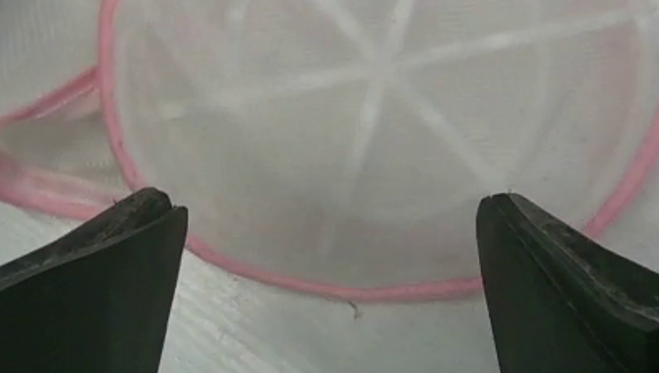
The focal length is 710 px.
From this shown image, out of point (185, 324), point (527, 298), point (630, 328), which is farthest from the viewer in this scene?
point (185, 324)

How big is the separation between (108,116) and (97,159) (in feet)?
0.06

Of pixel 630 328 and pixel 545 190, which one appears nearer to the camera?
pixel 630 328

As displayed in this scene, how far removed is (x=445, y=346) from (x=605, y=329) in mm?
158

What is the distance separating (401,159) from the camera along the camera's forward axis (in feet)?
0.65

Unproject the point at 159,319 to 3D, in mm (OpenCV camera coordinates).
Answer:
(-32, 25, 139)

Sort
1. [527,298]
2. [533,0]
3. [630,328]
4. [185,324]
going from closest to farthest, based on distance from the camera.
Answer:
[630,328] < [527,298] < [533,0] < [185,324]

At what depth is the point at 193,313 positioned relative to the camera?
0.793 feet

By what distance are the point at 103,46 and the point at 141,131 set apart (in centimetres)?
2.7

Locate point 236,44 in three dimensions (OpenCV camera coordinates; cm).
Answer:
(-2.6, -4.0, 19.8)

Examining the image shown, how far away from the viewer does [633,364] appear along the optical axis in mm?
73

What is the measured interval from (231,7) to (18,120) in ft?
0.26

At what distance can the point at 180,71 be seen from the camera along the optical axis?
0.662ft

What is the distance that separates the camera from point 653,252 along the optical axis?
0.753 ft

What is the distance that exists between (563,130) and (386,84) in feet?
0.18

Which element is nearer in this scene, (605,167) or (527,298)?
(527,298)

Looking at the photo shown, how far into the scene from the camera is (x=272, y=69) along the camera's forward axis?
197 mm

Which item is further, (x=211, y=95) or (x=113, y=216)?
(x=211, y=95)

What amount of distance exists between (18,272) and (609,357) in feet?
0.25

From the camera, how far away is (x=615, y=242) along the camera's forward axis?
0.23 metres

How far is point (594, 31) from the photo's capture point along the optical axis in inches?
7.78

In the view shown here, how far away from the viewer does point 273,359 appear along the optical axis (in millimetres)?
239

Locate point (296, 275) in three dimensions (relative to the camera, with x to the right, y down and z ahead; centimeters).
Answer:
(-1.0, 2.7, 22.6)
